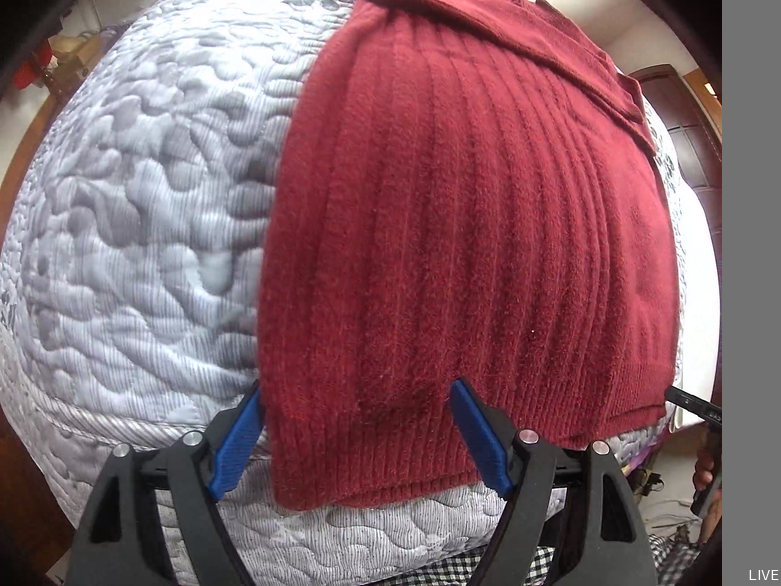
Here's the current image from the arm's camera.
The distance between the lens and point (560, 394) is 0.142 m.
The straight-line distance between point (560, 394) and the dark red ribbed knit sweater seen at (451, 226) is 0.139 m.
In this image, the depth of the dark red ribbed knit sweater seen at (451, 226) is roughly 0.108 m.
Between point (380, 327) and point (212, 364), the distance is 0.078 m.
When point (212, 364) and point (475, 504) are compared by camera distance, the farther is point (475, 504).
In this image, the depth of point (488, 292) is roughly 0.116 m.
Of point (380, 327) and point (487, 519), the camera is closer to point (380, 327).
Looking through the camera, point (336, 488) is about 0.119 m away.
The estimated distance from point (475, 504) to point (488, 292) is 0.155 m.
